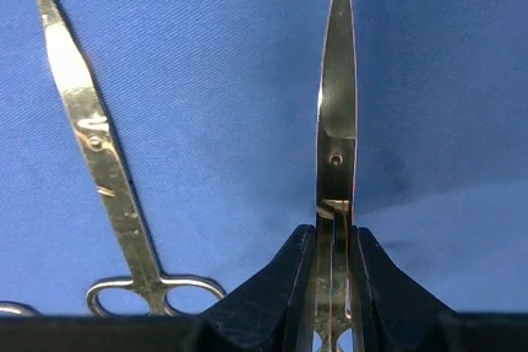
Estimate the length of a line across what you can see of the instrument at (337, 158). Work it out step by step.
Physical span ≈ 1.0 cm
Edges: (316, 158), (354, 159)
Apparent span = √((354 − 316)² + (159 − 158)²) = 38 px
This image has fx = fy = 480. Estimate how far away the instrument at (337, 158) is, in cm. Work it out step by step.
Depth = focal length × physical span ÷ apparent span = 480 × 1.0 ÷ 38 = 12.6 cm
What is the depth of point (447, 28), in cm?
12.5
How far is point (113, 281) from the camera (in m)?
0.17
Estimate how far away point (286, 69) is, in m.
0.13
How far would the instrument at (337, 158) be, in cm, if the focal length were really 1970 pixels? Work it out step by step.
Depth = focal length × physical span ÷ apparent span = 1970 × 1.0 ÷ 38 = 51.8 cm
